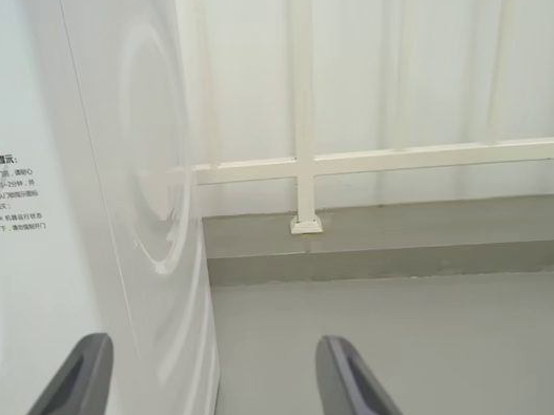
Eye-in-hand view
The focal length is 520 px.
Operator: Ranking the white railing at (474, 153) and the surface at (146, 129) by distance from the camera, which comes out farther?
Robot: white railing at (474, 153)
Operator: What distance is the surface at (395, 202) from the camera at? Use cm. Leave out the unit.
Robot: 124
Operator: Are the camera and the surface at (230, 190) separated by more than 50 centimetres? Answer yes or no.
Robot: Yes
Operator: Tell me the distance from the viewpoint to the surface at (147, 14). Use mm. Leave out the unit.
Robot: 472
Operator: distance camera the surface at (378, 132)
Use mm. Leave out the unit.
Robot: 1134
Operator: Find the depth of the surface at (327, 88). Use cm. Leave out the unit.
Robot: 110
